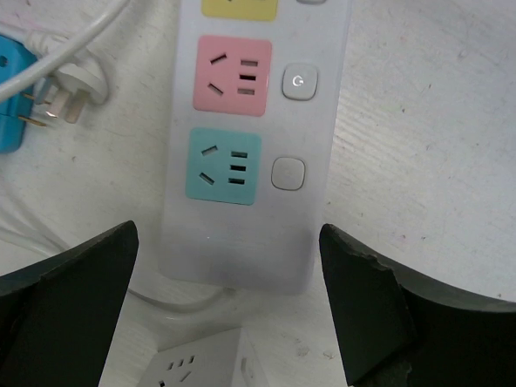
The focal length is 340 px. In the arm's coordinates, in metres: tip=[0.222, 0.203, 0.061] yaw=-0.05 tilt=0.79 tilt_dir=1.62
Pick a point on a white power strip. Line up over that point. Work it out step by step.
White power strip: pixel (217, 366)
Where the gripper would land: (232, 224)
Error right in the image: about -0.007 m
Error up in the image: about -0.071 m
Image right, in the arm's axes = (cos(yaw), sin(yaw)) = (cos(-0.05), sin(-0.05)) = (0.999, -0.050)
Image up, in the arm's axes = (-sin(yaw), cos(yaw)) = (0.050, 0.999)
Move = error right * image right + error up * image up = -0.007 * (0.999, -0.050) + (-0.071) * (0.050, 0.999) = (-0.011, -0.071) m
Target = tip + move = (0.222, 0.203) + (-0.011, -0.071) = (0.211, 0.132) m
Distance to move = sqrt((-0.011)^2 + (-0.071)^2) = 0.072 m
Lined up before the move (within 0.02 m)? 0.072 >= 0.02, so no
